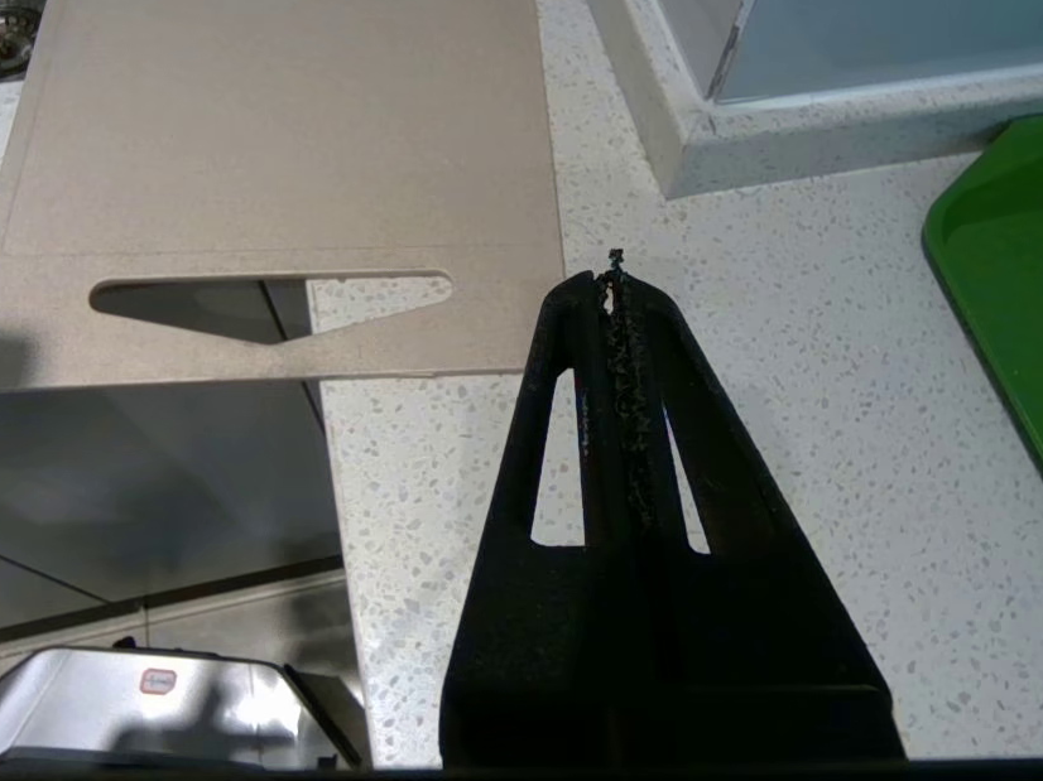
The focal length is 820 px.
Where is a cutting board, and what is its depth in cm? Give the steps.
Position in the image: (282, 116)
Opposite edges: (11, 133), (546, 112)
Apparent size = sqrt((546 - 11)^2 + (133 - 112)^2) = 535 px
Physical size ≈ 24.9 cm
Depth = focal length * physical size / apparent size = 820 * 24.9 / 535 = 38.2 cm
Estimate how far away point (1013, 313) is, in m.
0.363
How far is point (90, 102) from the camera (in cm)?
38.5
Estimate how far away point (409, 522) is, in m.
0.299
